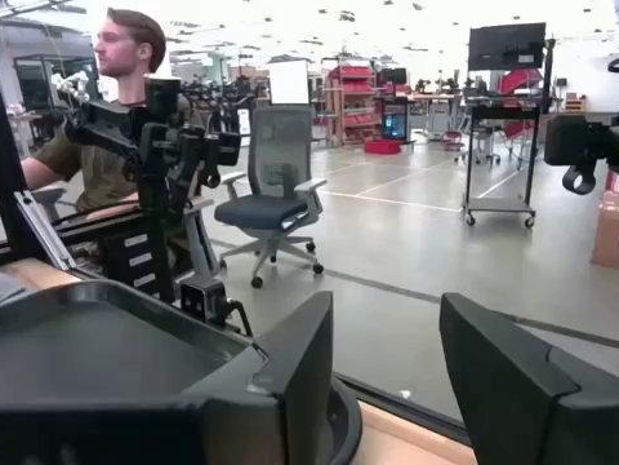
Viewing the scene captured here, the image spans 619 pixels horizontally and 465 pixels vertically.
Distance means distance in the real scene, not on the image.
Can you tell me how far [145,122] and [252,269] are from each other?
1969mm

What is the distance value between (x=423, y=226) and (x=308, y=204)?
1073 mm

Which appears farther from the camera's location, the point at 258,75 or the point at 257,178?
the point at 258,75

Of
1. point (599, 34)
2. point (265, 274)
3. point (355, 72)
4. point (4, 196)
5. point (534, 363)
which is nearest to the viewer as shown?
point (534, 363)

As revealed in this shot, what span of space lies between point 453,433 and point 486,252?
2.71m

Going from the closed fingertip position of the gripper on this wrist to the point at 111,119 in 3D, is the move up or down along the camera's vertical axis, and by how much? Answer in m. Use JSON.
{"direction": "up", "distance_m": 0.243}

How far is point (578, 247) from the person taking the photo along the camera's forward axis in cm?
281.2

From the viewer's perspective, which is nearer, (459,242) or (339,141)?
(459,242)

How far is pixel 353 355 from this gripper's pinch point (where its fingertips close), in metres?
1.81

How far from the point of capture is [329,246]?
3.02 m

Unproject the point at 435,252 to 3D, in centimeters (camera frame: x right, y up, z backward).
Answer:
(86.8, -13.8, -281.4)

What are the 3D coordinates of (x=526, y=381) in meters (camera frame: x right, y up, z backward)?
(0.033, -0.023, -0.061)

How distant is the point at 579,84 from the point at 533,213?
1.70 metres

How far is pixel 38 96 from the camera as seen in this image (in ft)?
13.95

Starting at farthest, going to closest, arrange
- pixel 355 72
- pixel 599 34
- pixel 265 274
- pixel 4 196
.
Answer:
pixel 355 72, pixel 599 34, pixel 265 274, pixel 4 196

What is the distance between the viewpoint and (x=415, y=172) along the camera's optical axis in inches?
197.69

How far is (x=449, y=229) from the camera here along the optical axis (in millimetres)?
3242

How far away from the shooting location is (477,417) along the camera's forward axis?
0.08 meters

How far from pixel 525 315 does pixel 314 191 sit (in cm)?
151.3

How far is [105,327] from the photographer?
19.01 inches

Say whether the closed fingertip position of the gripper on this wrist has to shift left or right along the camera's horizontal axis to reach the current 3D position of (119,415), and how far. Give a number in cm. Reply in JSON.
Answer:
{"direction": "left", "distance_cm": 3.7}

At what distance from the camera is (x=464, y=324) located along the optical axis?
0.277ft

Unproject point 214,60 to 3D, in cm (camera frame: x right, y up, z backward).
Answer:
(-100.7, 185.0, -461.0)

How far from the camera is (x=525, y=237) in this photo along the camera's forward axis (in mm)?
3037

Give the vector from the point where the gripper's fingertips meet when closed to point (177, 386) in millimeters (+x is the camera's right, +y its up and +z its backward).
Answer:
(-136, -115, -270)

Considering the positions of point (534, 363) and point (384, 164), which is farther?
point (384, 164)

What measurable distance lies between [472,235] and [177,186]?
107.68 inches
